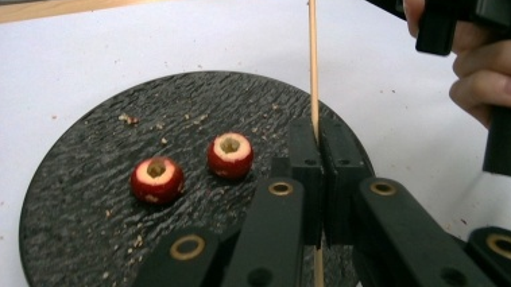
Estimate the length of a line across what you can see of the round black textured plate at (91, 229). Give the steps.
Physical span ≈ 20.4 cm
Edge pixels: (21, 250), (296, 88)
Apparent span = √((296 - 21)² + (250 - 88)²) = 319 px
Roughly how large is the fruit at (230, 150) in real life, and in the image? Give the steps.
Physical span ≈ 3.1 cm
Edge pixels: (230, 132), (230, 178)
Apparent span = 178 - 132 = 46 px
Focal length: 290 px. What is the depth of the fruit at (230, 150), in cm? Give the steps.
Distance = focal length · physical span / apparent span = 290 · 3.1 / 46 = 19.5 cm
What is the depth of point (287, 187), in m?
0.073
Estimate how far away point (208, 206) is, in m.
0.183
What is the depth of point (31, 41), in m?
0.291
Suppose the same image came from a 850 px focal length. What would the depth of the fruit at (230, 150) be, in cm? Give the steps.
Distance = focal length · physical span / apparent span = 850 · 3.1 / 46 = 57.3 cm
